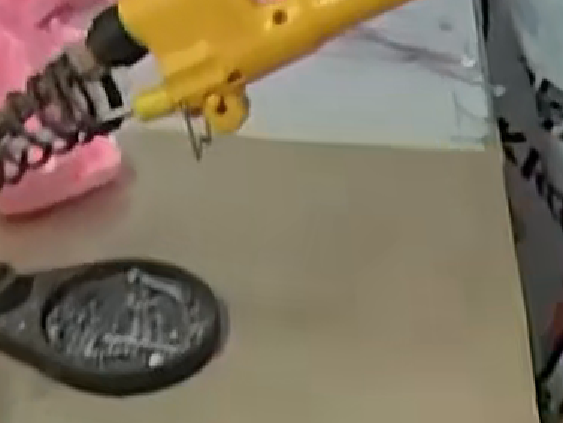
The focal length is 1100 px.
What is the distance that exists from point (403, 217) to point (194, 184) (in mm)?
99

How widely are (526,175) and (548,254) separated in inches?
2.81

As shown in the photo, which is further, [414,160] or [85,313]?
[414,160]

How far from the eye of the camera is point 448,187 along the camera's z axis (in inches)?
20.56

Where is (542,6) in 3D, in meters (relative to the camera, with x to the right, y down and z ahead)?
(0.173, -0.135, 0.720)

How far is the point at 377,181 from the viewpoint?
0.53 metres

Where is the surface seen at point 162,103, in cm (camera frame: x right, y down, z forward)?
(-3.9, -3.5, 35.9)

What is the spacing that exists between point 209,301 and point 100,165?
10.4 cm

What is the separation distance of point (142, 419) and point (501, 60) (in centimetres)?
48.6

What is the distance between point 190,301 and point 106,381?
0.05 metres

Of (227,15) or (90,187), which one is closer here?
(227,15)

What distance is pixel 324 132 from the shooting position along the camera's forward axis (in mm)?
544

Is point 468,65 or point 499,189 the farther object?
point 468,65

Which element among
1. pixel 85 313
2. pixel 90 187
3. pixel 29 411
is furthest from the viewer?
pixel 90 187

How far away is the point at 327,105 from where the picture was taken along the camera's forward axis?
559mm

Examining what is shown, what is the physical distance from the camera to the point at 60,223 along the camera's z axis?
49.0cm

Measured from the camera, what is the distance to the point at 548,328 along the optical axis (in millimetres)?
791

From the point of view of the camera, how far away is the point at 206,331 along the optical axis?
16.08 inches

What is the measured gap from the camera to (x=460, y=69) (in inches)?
23.38

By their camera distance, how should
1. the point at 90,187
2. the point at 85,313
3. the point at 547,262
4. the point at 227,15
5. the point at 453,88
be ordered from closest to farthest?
the point at 227,15 → the point at 85,313 → the point at 90,187 → the point at 453,88 → the point at 547,262

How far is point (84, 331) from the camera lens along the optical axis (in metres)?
0.41

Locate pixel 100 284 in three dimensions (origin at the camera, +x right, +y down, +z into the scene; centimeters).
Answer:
(-7.0, 2.9, 43.4)

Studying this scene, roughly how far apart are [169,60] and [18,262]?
17.0 cm
